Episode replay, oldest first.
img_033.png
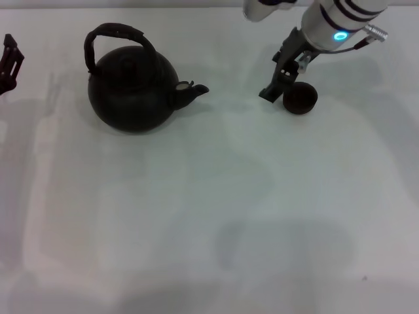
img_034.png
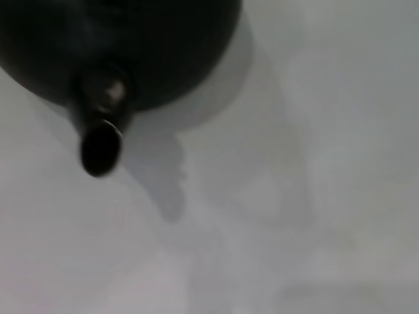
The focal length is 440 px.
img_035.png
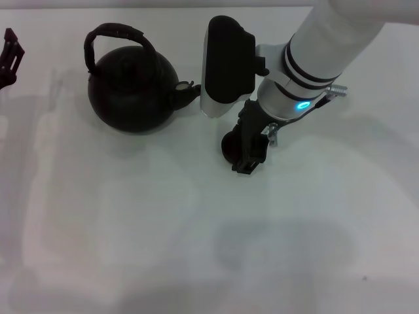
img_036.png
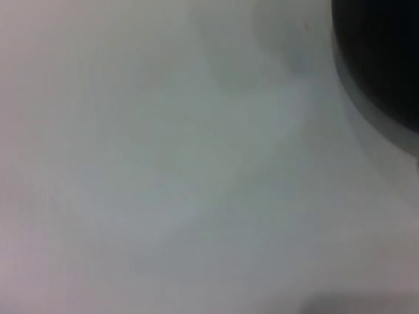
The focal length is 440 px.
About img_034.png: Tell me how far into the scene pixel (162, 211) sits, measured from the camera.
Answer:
0.223 m.
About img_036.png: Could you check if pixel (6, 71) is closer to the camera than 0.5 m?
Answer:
Yes.
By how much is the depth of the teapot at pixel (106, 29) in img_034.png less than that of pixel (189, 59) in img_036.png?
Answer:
0.035 m.
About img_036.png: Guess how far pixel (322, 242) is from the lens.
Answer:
0.195 m.
